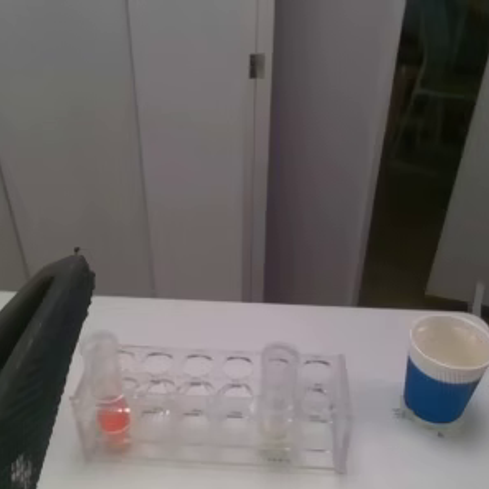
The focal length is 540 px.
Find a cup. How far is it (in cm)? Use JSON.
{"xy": [453, 344], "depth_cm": 50.1}
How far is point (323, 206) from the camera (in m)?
1.332
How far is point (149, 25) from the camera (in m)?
1.164
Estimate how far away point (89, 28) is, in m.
1.215
